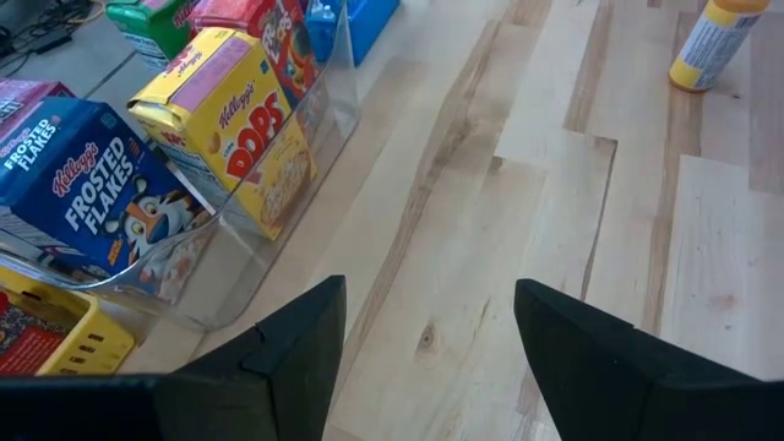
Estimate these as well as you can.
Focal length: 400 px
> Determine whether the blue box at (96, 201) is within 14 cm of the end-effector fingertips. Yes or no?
No.
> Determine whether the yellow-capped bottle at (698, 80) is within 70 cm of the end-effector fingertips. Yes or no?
Yes.
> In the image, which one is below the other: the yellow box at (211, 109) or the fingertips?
The fingertips.
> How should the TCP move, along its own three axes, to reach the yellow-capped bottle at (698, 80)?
Right 23.2 cm, up 5.7 cm, forward 23.9 cm.
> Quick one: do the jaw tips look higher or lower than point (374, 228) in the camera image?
Lower.
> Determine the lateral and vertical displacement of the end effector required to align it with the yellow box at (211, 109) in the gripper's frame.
Left 10.8 cm, up 4.1 cm.
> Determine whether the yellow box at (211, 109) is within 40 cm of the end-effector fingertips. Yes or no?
Yes.
